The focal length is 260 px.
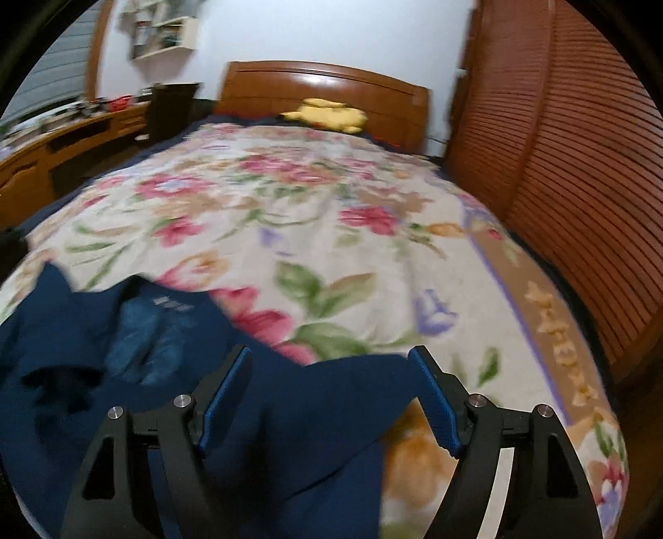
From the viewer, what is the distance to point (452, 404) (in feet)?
0.238

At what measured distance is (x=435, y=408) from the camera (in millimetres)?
80

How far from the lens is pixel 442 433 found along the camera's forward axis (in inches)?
2.79

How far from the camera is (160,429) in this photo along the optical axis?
5.6 cm

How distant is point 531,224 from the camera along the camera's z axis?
56.3 centimetres

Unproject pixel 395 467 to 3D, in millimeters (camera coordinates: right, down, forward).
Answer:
(48, 139, 146)

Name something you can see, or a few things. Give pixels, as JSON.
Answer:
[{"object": "bedspread", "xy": [331, 231]}]

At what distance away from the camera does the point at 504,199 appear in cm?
70.9

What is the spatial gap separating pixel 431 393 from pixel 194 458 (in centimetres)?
8.2

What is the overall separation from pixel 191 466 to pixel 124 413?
3.6cm

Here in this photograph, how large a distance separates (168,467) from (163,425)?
0.017 meters

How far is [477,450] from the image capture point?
51 millimetres

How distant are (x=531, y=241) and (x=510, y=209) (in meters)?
0.163

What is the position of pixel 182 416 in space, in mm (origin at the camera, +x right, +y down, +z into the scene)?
(-46, 44, 63)

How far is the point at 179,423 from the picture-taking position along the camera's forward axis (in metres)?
0.060
